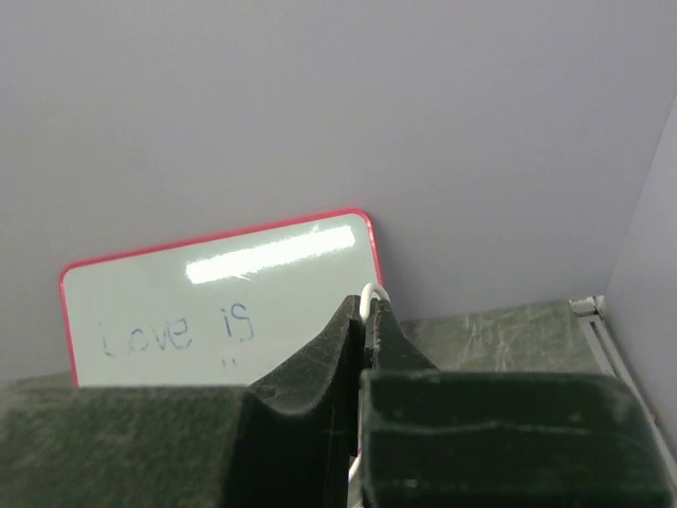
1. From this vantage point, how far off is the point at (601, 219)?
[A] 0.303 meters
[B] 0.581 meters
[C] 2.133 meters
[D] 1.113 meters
B
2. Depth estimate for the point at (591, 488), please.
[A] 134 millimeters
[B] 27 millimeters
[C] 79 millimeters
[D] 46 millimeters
B
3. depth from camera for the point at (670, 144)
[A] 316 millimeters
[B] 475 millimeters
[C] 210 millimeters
B
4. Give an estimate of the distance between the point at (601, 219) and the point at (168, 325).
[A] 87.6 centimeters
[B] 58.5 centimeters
B
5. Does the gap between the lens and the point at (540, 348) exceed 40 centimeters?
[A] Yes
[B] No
A
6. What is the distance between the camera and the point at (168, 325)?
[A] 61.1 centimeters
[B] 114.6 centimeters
A
